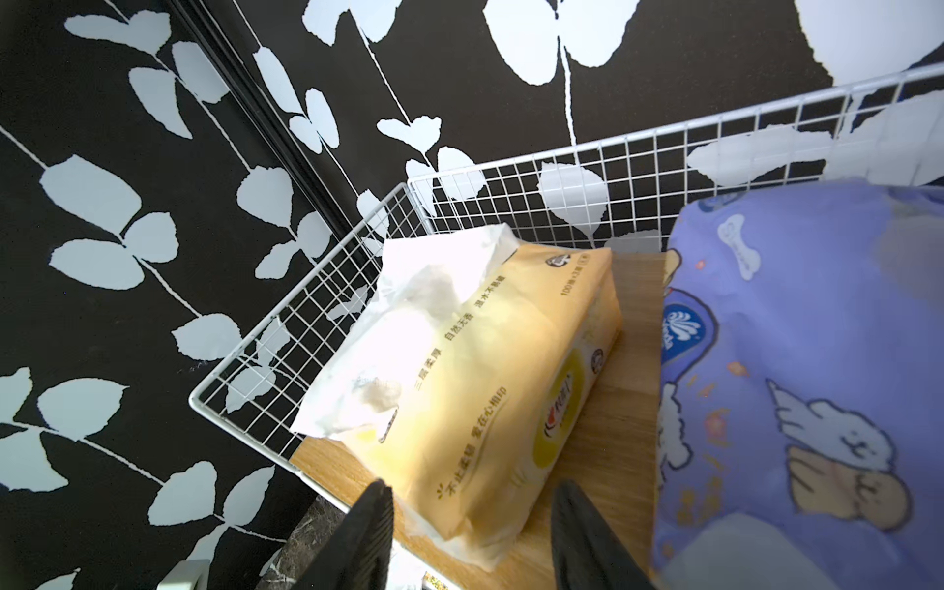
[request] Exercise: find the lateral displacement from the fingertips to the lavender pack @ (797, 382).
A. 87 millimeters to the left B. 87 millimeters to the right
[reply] B
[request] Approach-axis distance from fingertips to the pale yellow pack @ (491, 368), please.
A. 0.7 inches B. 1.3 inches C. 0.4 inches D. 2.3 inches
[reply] B
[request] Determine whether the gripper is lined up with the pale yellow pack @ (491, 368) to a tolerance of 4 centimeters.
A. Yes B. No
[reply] A
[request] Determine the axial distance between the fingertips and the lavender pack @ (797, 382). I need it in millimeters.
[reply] 8 millimeters.
